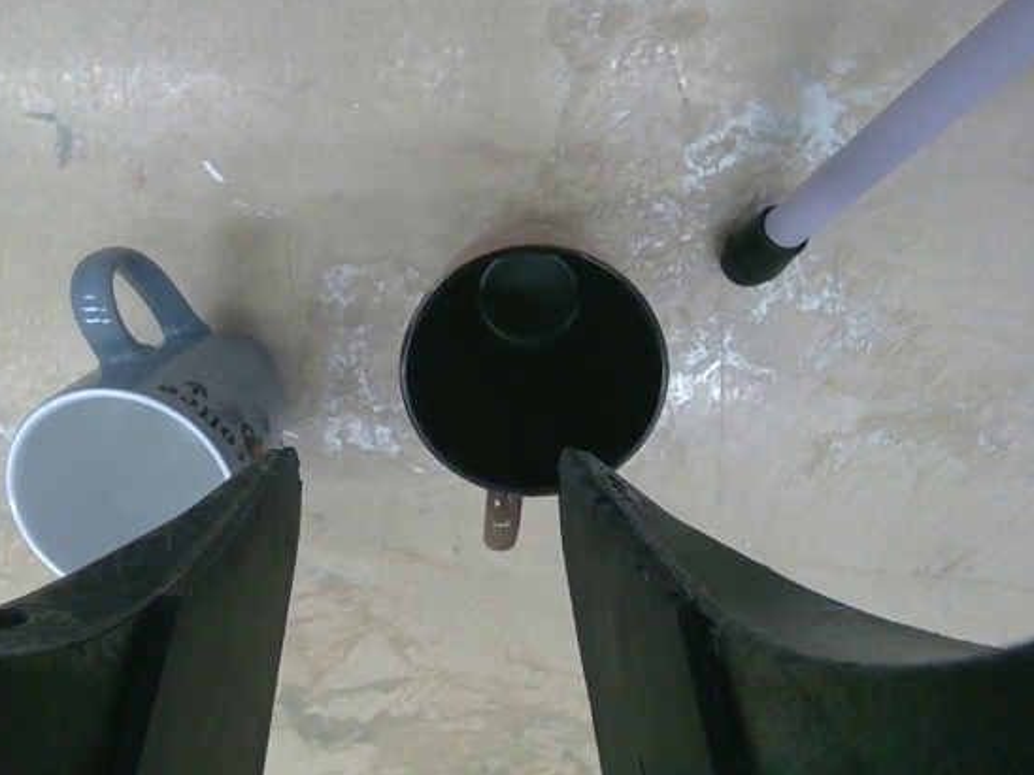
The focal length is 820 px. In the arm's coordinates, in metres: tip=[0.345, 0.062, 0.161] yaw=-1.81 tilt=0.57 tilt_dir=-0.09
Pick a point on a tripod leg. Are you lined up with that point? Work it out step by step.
Tripod leg: at (940, 74)
Where the gripper would land: (459, 369)
Gap right in the picture ~ 0.110 m
Gap up in the picture ~ 0.080 m
Picture right, in the arm's axes = (cos(yaw), sin(yaw)) = (cos(-1.81), sin(-1.81)) = (-0.237, -0.972)
Picture up, in the arm's axes = (-sin(yaw), cos(yaw)) = (0.972, -0.237)
Move = gap right * picture right + gap up * picture up = 0.110 * (-0.237, -0.972) + 0.080 * (0.972, -0.237) = (0.052, -0.126) m
Goal = tip + move = (0.345, 0.062) + (0.052, -0.126) = (0.397, -0.064) m
Length of the move = sqrt(0.052**2 + (-0.126)**2) = 0.136 m
Lined up (within 0.02 m)? 0.136 >= 0.02, so no
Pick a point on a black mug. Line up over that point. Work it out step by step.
Black mug: at (534, 362)
Where the gripper would land: (459, 369)
Gap right in the picture ~ 0.023 m
Gap up in the picture ~ -0.008 m
Picture right, in the arm's axes = (cos(yaw), sin(yaw)) = (cos(-1.81), sin(-1.81)) = (-0.237, -0.972)
Picture up, in the arm's axes = (-sin(yaw), cos(yaw)) = (0.972, -0.237)
Move = gap right * picture right + gap up * picture up = 0.023 * (-0.237, -0.972) + (-0.008) * (0.972, -0.237) = (-0.013, -0.020) m
Goal = tip + move = (0.345, 0.062) + (-0.013, -0.020) = (0.332, 0.042) m
Length of the move = sqrt((-0.013)**2 + (-0.020)**2) = 0.024 m
Lined up to begin with (within 0.02 m)? 0.024 >= 0.02, so no
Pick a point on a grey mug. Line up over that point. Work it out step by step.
Grey mug: at (129, 449)
Where the gripper would land: (459, 369)
Gap right in the picture ~ -0.089 m
Gap up in the picture ~ -0.016 m
Picture right, in the arm's axes = (cos(yaw), sin(yaw)) = (cos(-1.81), sin(-1.81)) = (-0.237, -0.972)
Picture up, in the arm's axes = (-sin(yaw), cos(yaw)) = (0.972, -0.237)
Move = gap right * picture right + gap up * picture up = -0.089 * (-0.237, -0.972) + (-0.016) * (0.972, -0.237) = (0.006, 0.090) m
Goal = tip + move = (0.345, 0.062) + (0.006, 0.090) = (0.351, 0.152) m
Length of the move = sqrt(0.006**2 + 0.090**2) = 0.090 m
Lined up to begin with (within 0.02 m)? 0.090 >= 0.02, so no
